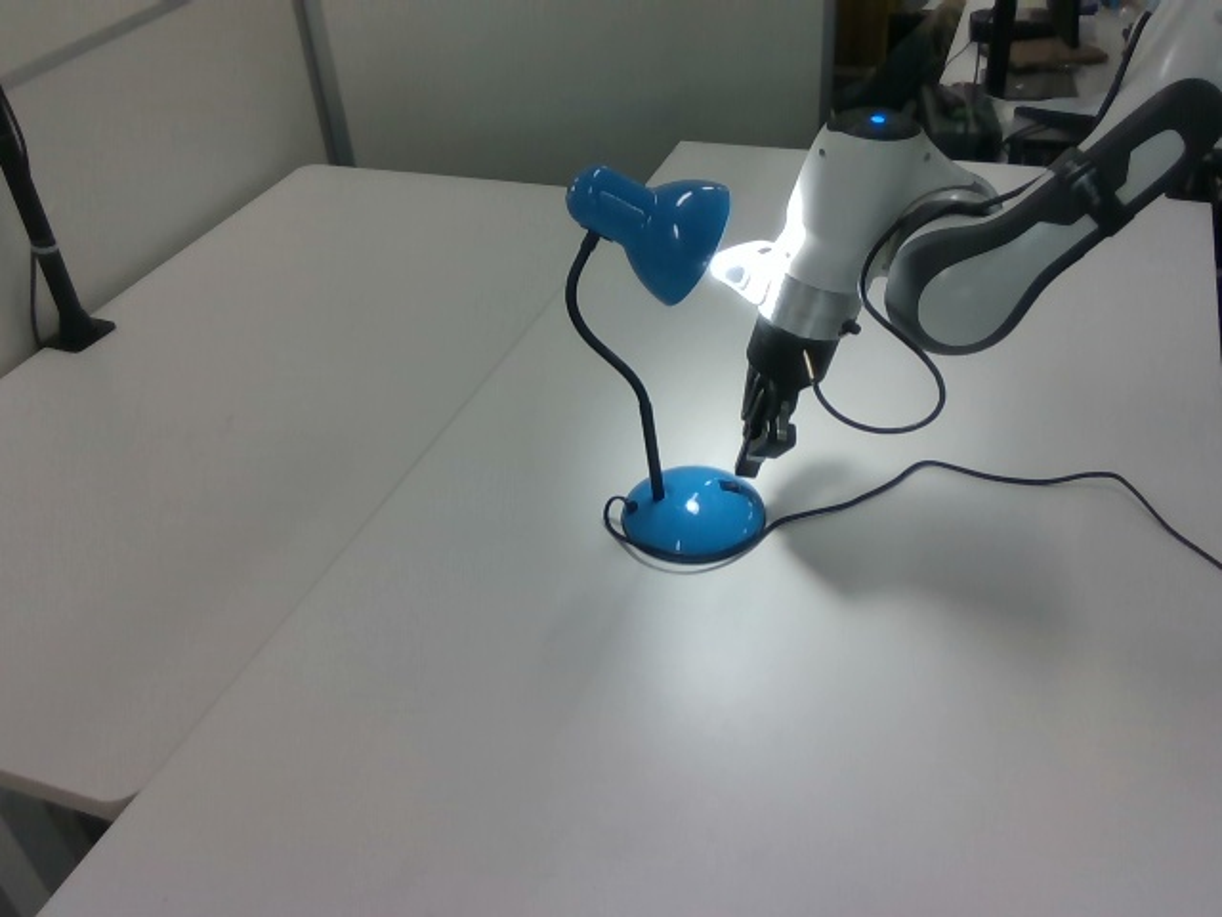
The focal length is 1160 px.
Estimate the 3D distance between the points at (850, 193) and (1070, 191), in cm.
16.1
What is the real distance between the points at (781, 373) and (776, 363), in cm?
1.0
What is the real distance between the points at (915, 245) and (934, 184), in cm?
7.4
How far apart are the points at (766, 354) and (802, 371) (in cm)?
3.4
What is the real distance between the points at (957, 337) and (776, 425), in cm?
21.0
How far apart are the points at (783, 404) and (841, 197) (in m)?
0.200
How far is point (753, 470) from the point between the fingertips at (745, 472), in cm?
1.8
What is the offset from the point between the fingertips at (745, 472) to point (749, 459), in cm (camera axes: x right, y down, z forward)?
0.0, -1.3, -2.8
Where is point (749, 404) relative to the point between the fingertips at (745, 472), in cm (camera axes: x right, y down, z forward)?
-0.2, -6.4, -4.4
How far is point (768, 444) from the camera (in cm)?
102.1
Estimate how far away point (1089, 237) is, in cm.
82.2
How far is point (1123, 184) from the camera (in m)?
0.801
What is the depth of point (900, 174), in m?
0.890
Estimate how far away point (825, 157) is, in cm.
89.5
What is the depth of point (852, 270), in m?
0.938
